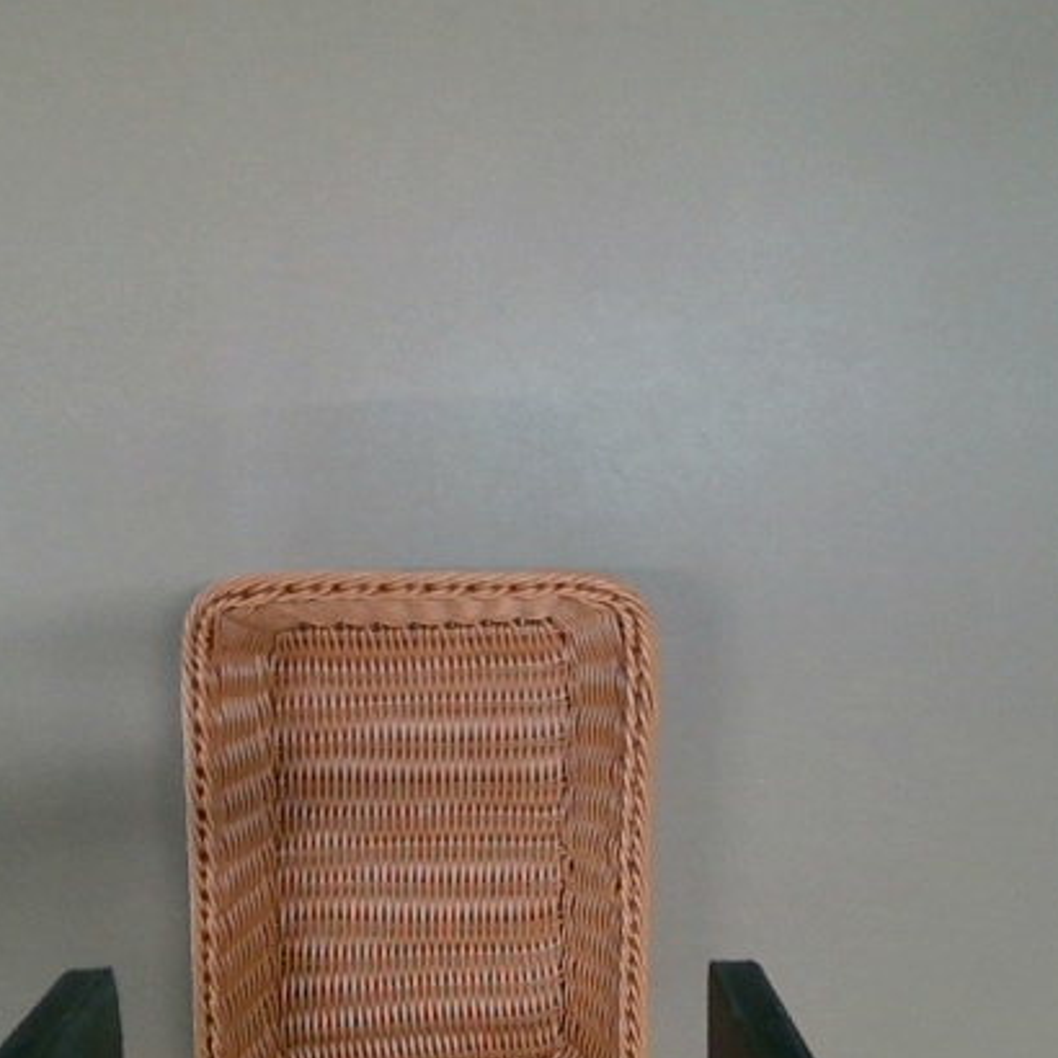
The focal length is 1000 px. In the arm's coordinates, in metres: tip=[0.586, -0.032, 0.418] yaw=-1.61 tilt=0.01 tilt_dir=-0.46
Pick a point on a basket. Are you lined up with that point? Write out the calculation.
Basket: at (419, 744)
Going straight down, the gripper lands at: (451, 651)
Offset right in the picture ≈ -0.019 m
Offset up in the picture ≈ -0.053 m
Picture right, in the arm's axes = (cos(yaw), sin(yaw)) = (cos(-1.61), sin(-1.61)) = (-0.039, -0.999)
Picture up, in the arm's axes = (-sin(yaw), cos(yaw)) = (0.999, -0.039)
Move = offset right × picture right + offset up × picture up = -0.019 × (-0.039, -0.999) + (-0.053) × (0.999, -0.039) = (-0.052, 0.021) m
New position = tip + move = (0.586, -0.032) + (-0.052, 0.021) = (0.534, -0.011) m
Distance to move = √((-0.052)² + 0.021²) = 0.056 m
Lined up (within 0.02 m)? 0.056 ≥ 0.02, so no
